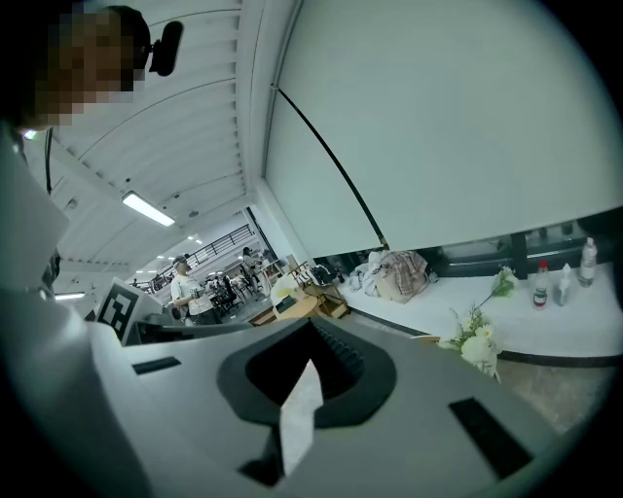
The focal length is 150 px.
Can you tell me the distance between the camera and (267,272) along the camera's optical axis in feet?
13.11

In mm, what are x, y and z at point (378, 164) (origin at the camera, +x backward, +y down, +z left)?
(-809, -511, -417)

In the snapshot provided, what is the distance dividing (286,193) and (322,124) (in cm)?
134.0

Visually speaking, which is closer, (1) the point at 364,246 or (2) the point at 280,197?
(1) the point at 364,246

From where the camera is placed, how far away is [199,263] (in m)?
4.85

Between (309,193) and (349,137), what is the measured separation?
87.2 centimetres

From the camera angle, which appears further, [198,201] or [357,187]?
[198,201]

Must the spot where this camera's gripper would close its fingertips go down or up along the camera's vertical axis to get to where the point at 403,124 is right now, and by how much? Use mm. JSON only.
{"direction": "up", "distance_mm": 677}

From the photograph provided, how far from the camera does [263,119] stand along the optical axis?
143.4 centimetres

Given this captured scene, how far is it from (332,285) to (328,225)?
0.76 m

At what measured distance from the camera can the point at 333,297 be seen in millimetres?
2151

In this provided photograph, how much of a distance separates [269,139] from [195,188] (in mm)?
1675

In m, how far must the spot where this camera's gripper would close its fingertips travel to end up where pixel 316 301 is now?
1.64

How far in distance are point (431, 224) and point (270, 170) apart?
2425 millimetres

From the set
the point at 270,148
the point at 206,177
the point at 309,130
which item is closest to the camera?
the point at 309,130

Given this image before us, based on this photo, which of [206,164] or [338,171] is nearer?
[338,171]

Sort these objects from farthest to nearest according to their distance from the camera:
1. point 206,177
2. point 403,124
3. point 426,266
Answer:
point 206,177 → point 426,266 → point 403,124

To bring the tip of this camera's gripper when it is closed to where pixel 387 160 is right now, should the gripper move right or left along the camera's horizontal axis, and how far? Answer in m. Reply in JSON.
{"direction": "right", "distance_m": 0.459}

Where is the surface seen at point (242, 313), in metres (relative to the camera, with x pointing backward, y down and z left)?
(-3.632, 1.871, 1.899)

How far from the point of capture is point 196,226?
121.05 inches

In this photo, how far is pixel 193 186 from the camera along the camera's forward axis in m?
2.12

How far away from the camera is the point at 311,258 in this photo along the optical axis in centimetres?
281.1

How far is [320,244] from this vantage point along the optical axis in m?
2.12

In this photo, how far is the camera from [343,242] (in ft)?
5.27

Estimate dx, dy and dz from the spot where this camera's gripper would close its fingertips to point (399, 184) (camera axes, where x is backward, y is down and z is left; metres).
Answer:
(-0.657, -0.422, -0.531)

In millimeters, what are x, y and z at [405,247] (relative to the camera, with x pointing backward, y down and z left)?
(-951, 11, -672)

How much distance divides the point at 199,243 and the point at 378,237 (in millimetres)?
6104
